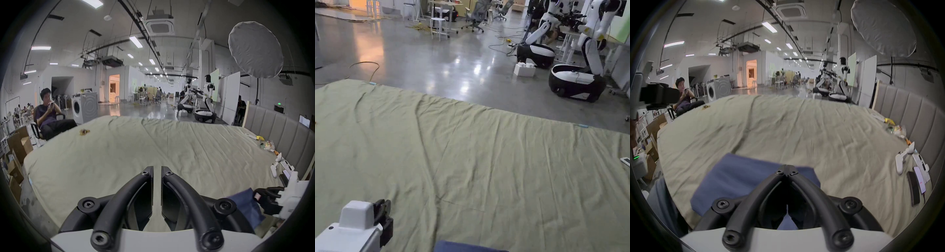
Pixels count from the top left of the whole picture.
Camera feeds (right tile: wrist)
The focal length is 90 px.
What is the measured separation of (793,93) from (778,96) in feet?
11.47

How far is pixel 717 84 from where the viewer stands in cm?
188.1

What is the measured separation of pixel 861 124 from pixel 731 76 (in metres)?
8.63

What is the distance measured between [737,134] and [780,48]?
27.406 feet

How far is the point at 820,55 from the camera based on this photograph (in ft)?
18.50

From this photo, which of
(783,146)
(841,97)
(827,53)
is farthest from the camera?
(827,53)

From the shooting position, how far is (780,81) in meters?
5.70

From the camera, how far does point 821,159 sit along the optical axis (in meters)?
0.24

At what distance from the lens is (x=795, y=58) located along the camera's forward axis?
6.23 metres

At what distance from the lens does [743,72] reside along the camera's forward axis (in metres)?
6.32

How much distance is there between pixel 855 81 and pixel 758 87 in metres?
6.04

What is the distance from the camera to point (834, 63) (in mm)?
5454

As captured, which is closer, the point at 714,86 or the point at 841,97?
the point at 714,86

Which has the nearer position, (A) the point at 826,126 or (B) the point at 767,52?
(A) the point at 826,126

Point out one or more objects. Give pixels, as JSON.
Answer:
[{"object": "short-sleeved shirt", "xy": [749, 177]}, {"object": "padded headboard", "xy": [909, 108]}]

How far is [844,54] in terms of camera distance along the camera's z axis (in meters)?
3.85

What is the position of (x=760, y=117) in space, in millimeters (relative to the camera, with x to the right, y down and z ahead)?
(-139, -44, 468)

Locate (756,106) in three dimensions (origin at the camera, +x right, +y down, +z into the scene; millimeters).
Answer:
(-223, -134, 624)
